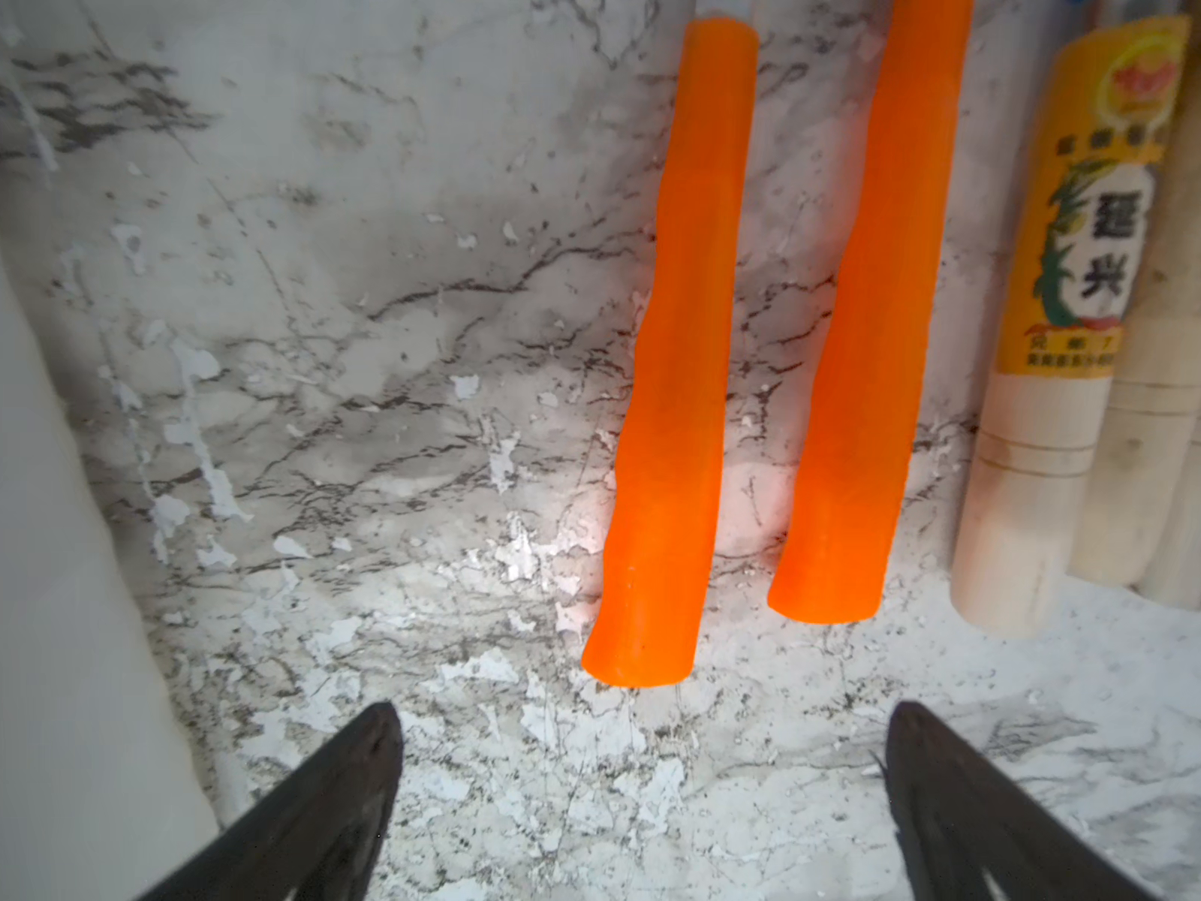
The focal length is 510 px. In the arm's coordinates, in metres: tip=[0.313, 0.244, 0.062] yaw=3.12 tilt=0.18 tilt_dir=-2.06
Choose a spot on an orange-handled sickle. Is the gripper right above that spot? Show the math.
Orange-handled sickle: pixel (870, 370)
Going straight down, the gripper lands at: (621, 615)
Error right in the picture ≈ 0.058 m
Error up in the picture ≈ 0.057 m
Picture right, in the arm's axes = (cos(yaw), sin(yaw)) = (cos(3.12), sin(3.12)) = (-1.000, 0.022)
Picture up, in the arm's axes = (-sin(yaw), cos(yaw)) = (-0.022, -1.000)
Move = error right · picture right + error up · picture up = 0.058 · (-1.000, 0.022) + 0.057 · (-0.022, -1.000) = (-0.059, -0.056) m
New position = tip + move = (0.313, 0.244) + (-0.059, -0.056) = (0.254, 0.188) m
Length of the move = √((-0.059)² + (-0.056)²) = 0.081 m
Lined up (within 0.02 m)? 0.081 ≥ 0.02, so no
